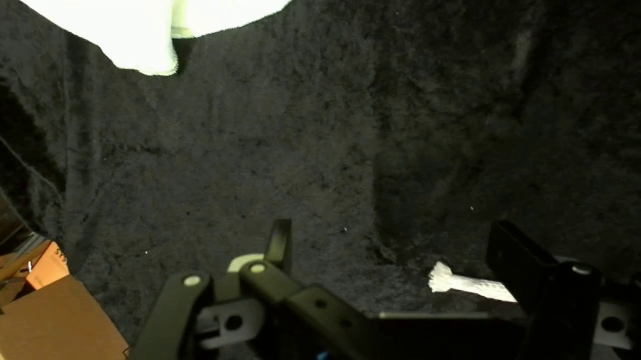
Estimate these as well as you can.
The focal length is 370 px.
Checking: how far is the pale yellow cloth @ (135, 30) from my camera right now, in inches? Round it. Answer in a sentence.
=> I'd say 12 inches.
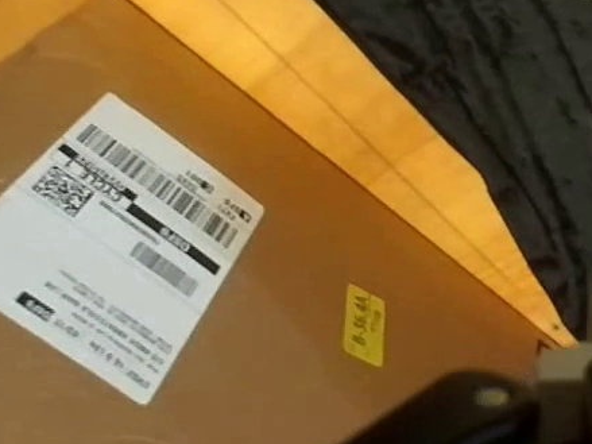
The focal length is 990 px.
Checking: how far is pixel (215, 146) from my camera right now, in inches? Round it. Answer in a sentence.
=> I'd say 22 inches.
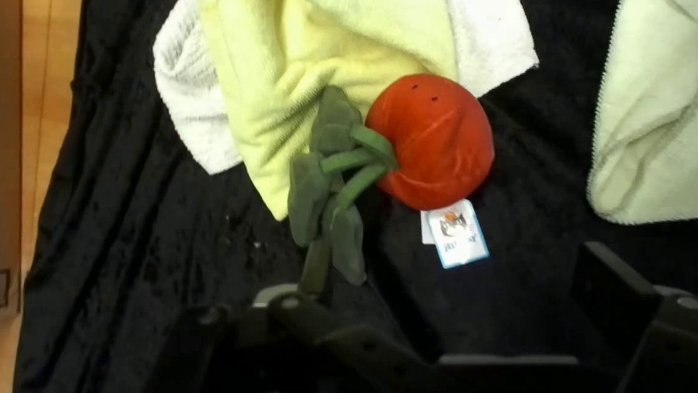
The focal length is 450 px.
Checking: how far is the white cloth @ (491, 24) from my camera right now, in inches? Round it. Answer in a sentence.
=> I'd say 11 inches.
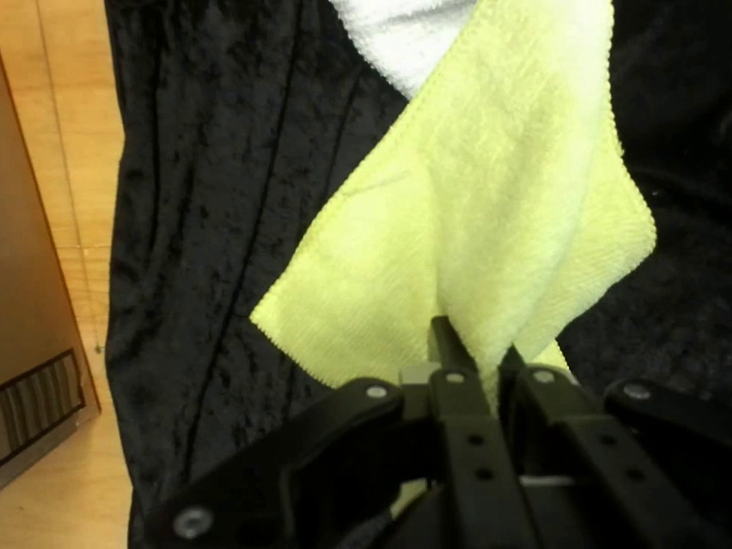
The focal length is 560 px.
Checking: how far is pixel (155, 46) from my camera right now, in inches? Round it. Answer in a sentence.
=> I'd say 12 inches.
